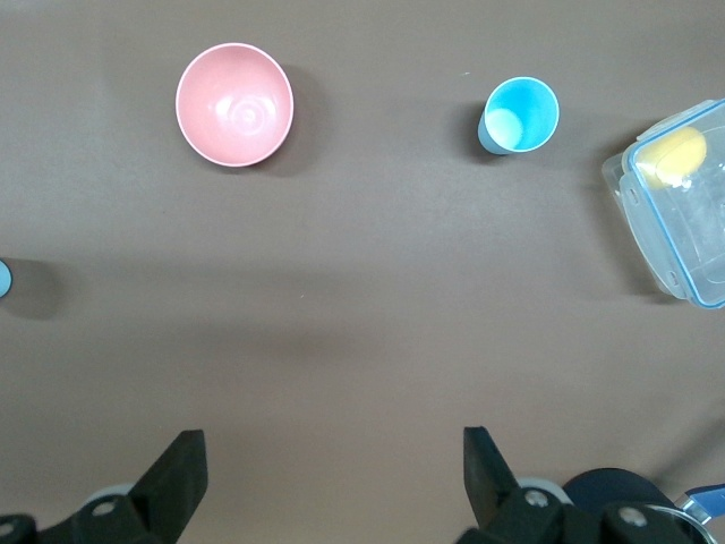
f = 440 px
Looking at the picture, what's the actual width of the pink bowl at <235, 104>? 13 cm.
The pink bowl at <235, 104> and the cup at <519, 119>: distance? 35 cm.
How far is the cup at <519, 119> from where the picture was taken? 53 cm.
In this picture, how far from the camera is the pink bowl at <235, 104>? 53 cm.
